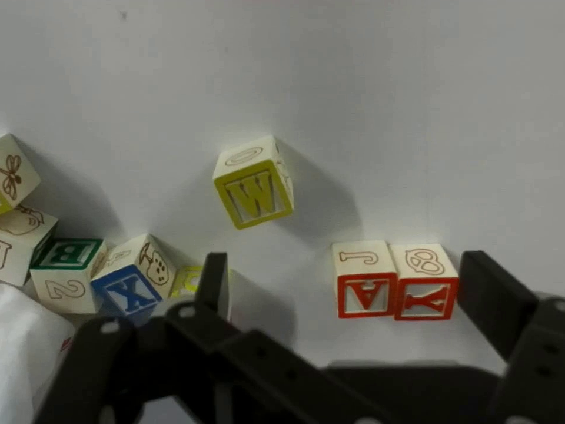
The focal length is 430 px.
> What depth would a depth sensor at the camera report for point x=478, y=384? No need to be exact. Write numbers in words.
Nine centimetres.
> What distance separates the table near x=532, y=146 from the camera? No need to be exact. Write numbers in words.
Twenty-two centimetres.
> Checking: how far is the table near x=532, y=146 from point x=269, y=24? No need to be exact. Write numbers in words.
Fourteen centimetres.
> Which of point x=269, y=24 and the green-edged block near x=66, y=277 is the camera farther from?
The green-edged block near x=66, y=277.
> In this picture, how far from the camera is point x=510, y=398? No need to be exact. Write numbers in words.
Eight centimetres.
